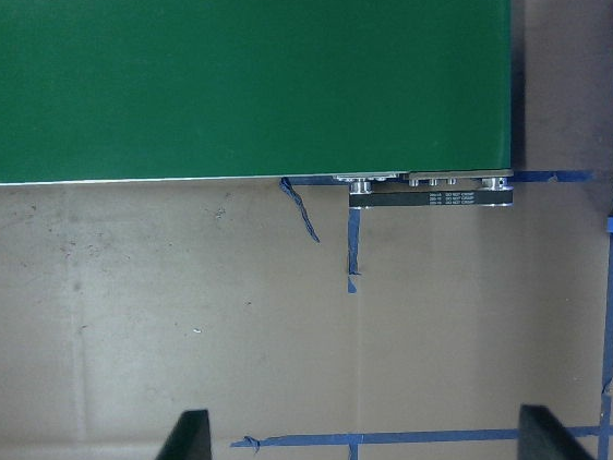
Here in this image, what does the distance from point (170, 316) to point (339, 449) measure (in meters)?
0.199

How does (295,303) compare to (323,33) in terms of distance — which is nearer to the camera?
(323,33)

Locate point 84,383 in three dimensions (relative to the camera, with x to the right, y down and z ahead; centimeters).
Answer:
(-20.1, 13.9, 46.4)

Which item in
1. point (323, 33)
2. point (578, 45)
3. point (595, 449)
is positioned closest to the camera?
point (323, 33)

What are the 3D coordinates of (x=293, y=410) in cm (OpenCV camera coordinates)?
(-1.2, 16.7, 46.7)

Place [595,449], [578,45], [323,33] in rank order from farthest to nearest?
[595,449] > [578,45] > [323,33]

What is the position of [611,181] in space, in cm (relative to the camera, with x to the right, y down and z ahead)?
(27.4, -4.4, 44.7)

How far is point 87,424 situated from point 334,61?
1.264 ft

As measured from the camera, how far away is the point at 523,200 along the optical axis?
1.473 feet

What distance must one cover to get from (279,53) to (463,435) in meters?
0.374

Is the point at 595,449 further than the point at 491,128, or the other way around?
the point at 595,449

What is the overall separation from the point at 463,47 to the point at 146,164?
24.7 cm

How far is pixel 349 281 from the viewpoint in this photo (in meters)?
0.456

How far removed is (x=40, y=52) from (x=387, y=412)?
0.410m

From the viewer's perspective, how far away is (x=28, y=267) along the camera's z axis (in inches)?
17.89

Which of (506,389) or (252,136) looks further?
(506,389)

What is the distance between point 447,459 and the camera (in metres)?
0.471

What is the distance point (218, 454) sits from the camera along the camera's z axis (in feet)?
1.542

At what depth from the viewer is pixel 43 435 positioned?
46.9 centimetres

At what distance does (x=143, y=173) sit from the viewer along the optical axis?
1.240ft

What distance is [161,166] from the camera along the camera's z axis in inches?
14.88

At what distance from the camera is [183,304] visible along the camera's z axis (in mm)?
458

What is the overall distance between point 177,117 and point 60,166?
9.3 centimetres
